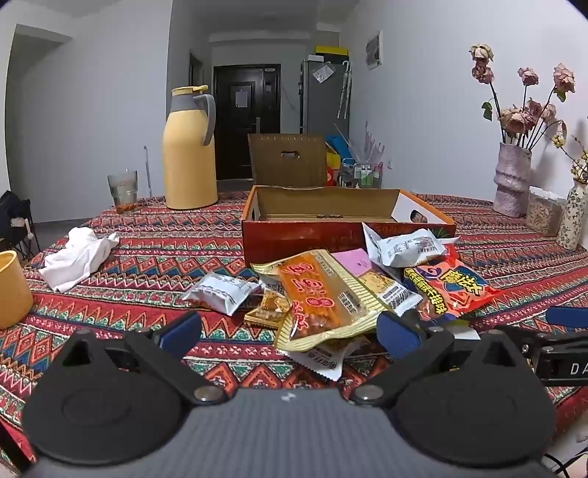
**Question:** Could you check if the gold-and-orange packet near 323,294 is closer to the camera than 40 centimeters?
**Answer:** Yes.

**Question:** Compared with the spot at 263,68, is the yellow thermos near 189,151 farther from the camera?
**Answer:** No.

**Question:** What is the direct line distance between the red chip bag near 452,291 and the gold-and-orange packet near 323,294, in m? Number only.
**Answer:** 0.13

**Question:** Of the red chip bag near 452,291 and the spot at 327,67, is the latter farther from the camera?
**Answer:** Yes.

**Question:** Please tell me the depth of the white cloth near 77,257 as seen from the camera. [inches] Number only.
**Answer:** 13

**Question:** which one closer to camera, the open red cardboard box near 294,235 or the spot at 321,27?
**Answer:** open red cardboard box near 294,235

